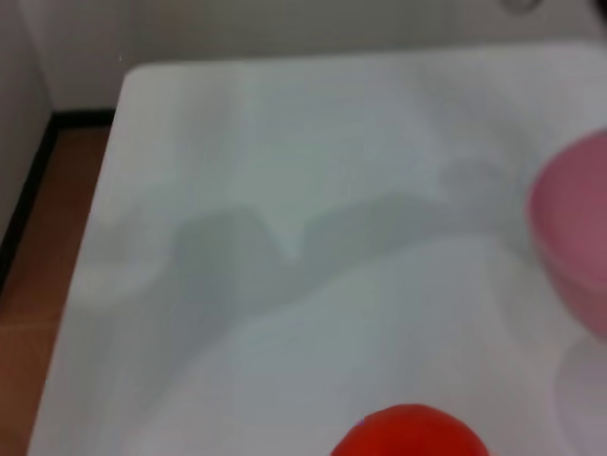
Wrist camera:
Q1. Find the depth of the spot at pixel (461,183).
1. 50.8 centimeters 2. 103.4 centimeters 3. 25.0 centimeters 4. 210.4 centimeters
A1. 1.

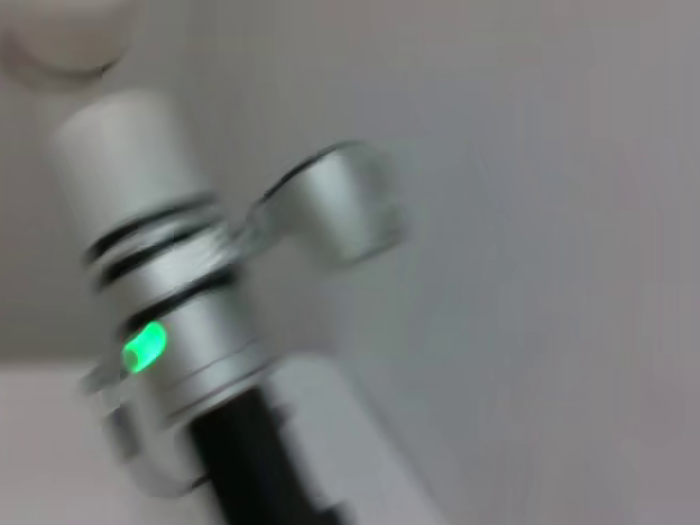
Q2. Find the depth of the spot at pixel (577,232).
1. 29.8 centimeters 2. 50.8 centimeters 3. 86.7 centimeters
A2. 2.

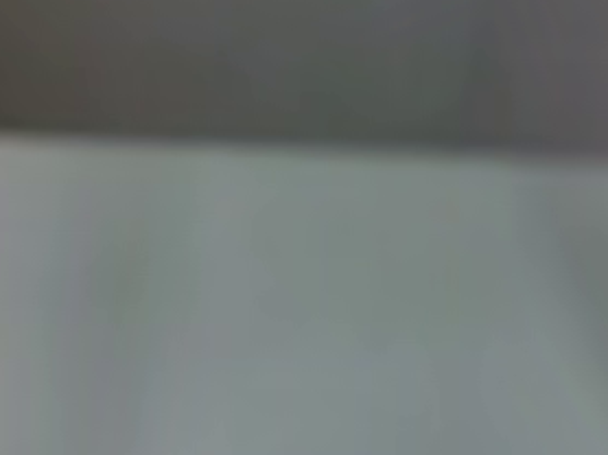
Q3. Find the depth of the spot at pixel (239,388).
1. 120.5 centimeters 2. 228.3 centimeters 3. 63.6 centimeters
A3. 3.

